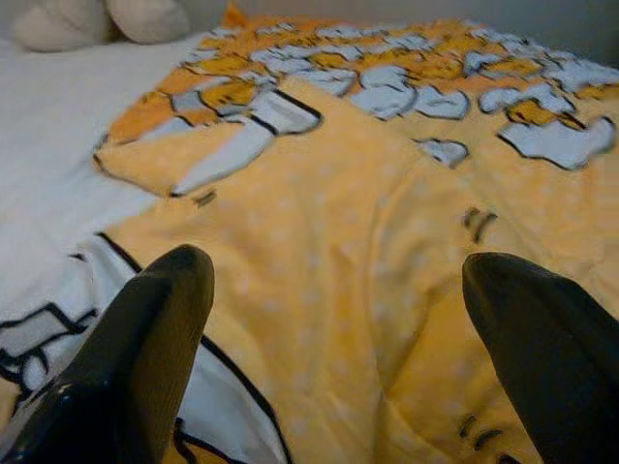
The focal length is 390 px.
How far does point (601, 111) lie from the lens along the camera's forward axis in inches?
19.52

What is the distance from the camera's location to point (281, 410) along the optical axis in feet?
0.79

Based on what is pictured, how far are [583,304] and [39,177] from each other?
546 mm

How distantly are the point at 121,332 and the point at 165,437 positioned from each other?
0.078ft

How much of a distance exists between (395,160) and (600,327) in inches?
9.35

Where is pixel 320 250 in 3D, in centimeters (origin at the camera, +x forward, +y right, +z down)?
(26.7, 0.7, 1.3)

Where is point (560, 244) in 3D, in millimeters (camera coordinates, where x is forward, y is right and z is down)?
(308, 196, 10)

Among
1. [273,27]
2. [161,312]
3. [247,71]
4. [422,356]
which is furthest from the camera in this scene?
[273,27]

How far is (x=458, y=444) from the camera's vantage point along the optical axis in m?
0.24

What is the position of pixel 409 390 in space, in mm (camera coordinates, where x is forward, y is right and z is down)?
(239, 60, 96)

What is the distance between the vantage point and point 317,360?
24.0cm

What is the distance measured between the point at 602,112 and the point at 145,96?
681mm

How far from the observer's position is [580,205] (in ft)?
1.13

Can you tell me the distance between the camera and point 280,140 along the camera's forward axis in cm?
35.0

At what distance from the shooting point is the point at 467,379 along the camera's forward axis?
0.754ft

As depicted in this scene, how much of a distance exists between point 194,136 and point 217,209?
193 millimetres

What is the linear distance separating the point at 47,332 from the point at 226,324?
0.398 feet

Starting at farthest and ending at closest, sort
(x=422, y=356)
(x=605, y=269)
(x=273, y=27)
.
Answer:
1. (x=273, y=27)
2. (x=605, y=269)
3. (x=422, y=356)

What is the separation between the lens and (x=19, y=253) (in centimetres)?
34.6

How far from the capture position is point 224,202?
316 millimetres

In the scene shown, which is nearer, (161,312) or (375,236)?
(161,312)

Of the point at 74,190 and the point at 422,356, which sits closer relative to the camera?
the point at 422,356

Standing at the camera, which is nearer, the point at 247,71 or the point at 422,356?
the point at 422,356
